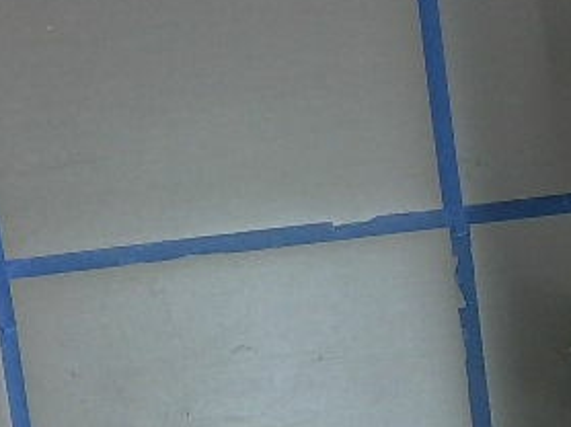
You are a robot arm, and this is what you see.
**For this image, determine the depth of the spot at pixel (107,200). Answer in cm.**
50.1 cm

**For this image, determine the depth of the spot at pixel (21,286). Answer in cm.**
51.3 cm

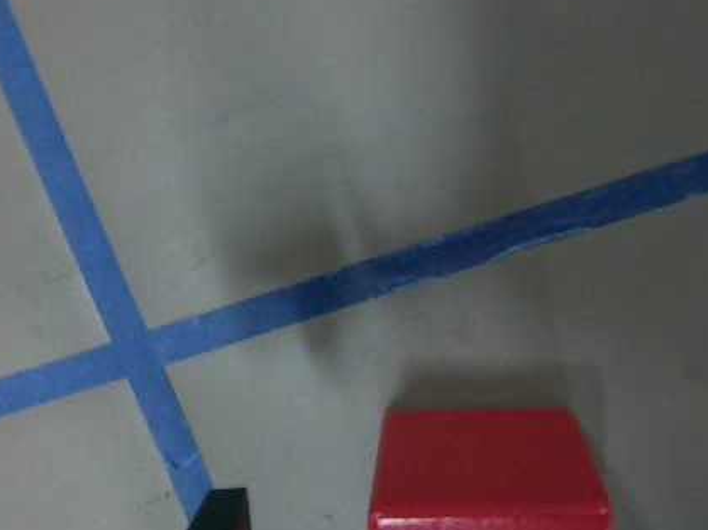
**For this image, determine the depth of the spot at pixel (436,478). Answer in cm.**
17.2 cm

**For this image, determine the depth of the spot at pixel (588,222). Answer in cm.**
18.9 cm

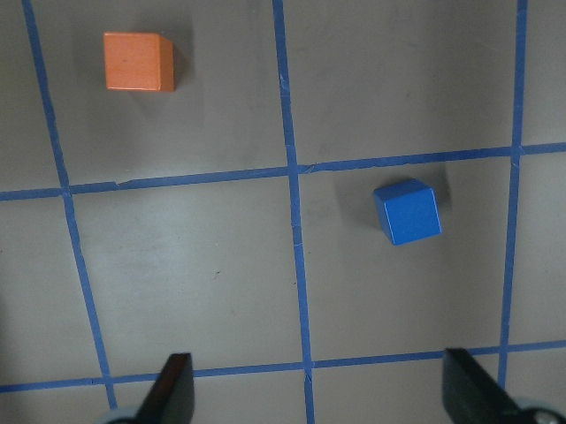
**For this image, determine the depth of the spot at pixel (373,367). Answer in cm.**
50.2 cm

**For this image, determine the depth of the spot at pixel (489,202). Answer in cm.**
45.1 cm

